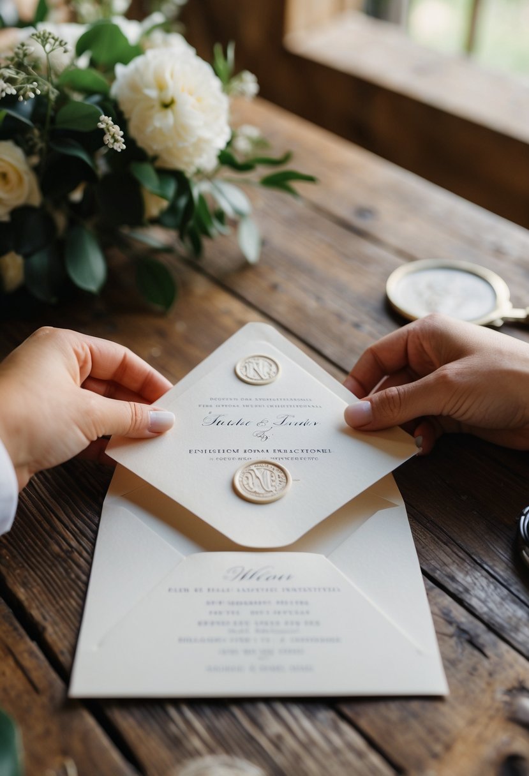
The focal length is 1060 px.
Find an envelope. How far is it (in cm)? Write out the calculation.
Location: (256, 556)
Opposite edges: (231, 696), (290, 342)
Apparent size = √((290 − 231)² + (696 − 342)²) = 359 px
Real size ≈ 17.7 cm
Distance = focal length × real size / apparent size = 1060 × 17.7 / 359 = 52.3 cm
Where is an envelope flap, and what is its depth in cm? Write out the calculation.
Location: (267, 436)
Opposite edges: (114, 441), (414, 450)
Apparent size = √((414 − 114)² + (450 − 441)²) = 300 px
Real size ≈ 16.1 cm
Distance = focal length × real size / apparent size = 1060 × 16.1 / 300 = 56.9 cm
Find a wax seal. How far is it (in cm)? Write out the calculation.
Location: (261, 481)
Opposite edges: (233, 482), (291, 480)
Apparent size = √((291 − 233)² + (482 − 480)²) = 58 px
Real size ≈ 3.0 cm
Distance = focal length × real size / apparent size = 1060 × 3.0 / 58 = 54.8 cm
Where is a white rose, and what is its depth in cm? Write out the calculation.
Location: (173, 108)
Opposite edges: (141, 56), (212, 168)
Apparent size = √((212 − 141)² + (168 − 56)²) = 133 px
Real size ≈ 8.0 cm
Distance = focal length × real size / apparent size = 1060 × 8.0 / 133 = 63.8 cm
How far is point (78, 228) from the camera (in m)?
0.671
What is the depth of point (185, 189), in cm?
68.1
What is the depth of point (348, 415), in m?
0.576
